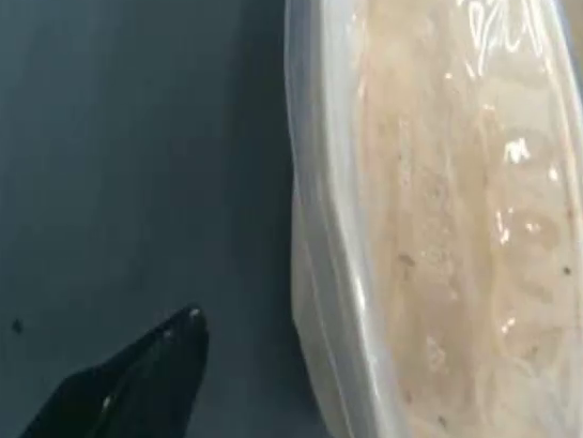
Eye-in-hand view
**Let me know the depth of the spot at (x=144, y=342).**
10.4 centimetres

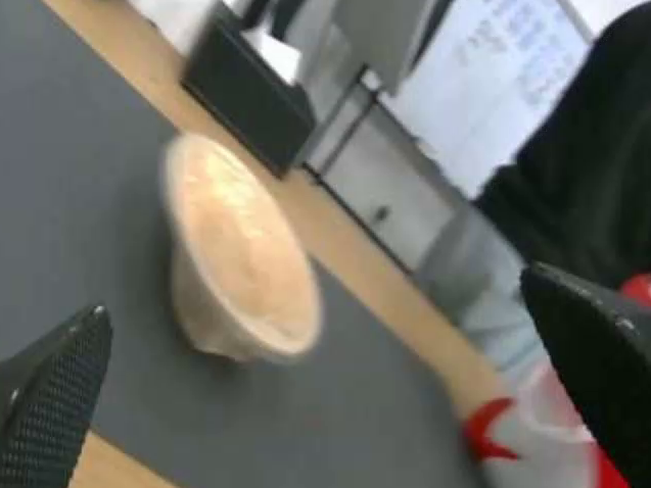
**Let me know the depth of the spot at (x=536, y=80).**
290.1 centimetres

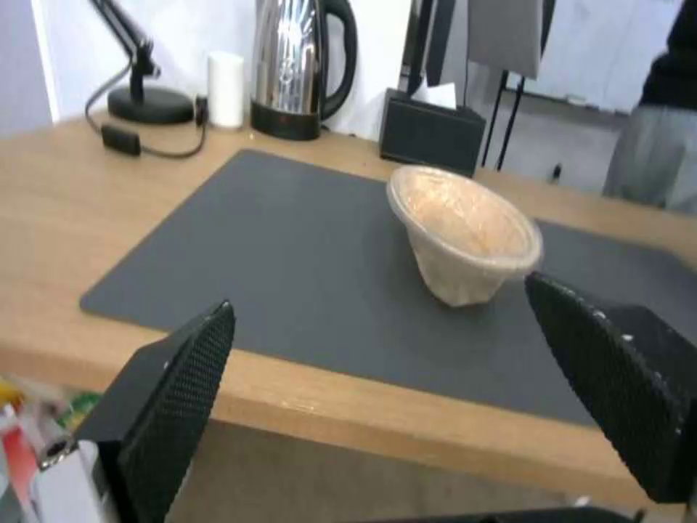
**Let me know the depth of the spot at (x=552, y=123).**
272.6 centimetres

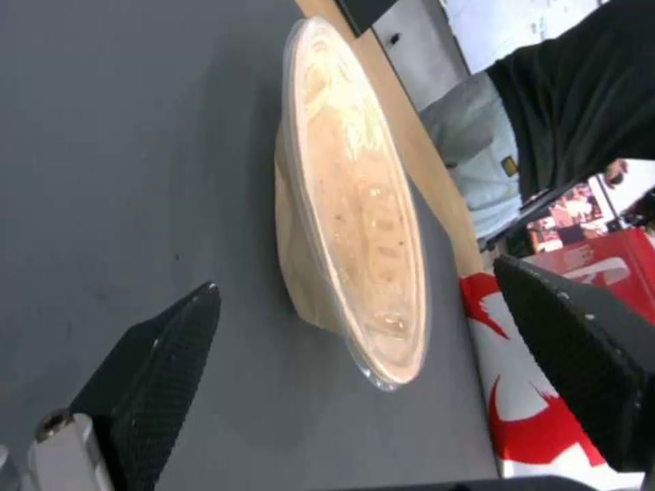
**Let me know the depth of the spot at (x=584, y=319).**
8.1 centimetres

